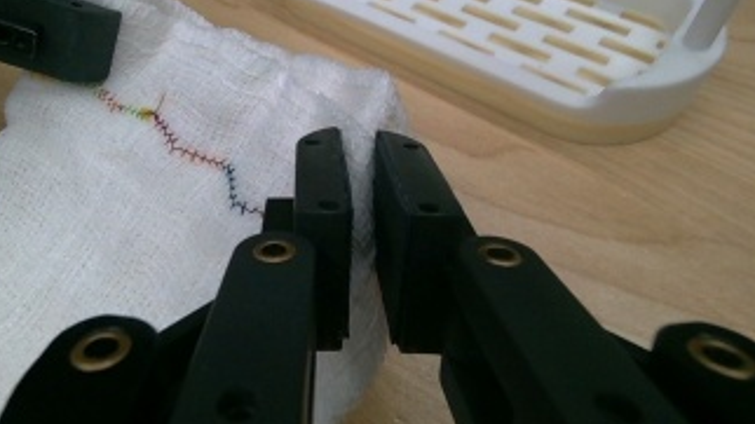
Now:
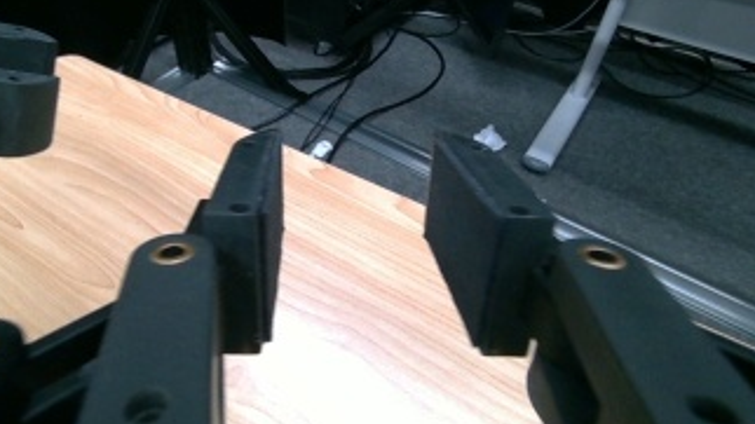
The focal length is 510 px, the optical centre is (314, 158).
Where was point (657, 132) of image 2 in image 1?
out of view
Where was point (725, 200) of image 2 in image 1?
out of view
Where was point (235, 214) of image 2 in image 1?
on the gripper
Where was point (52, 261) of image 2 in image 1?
out of view
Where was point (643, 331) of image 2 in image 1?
on the gripper
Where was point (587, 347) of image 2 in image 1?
on the gripper
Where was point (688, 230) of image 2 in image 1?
out of view
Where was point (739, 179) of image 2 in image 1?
out of view
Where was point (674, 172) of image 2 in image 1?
out of view
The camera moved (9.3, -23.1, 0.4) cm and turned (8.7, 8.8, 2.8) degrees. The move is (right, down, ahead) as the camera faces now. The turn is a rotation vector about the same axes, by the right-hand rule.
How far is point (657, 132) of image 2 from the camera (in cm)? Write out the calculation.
Match in image 1: out of view, so can't triangulate
Depth ≈ 139.3 cm
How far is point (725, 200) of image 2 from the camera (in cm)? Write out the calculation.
Match in image 1: out of view, so can't triangulate
Depth ≈ 121.4 cm
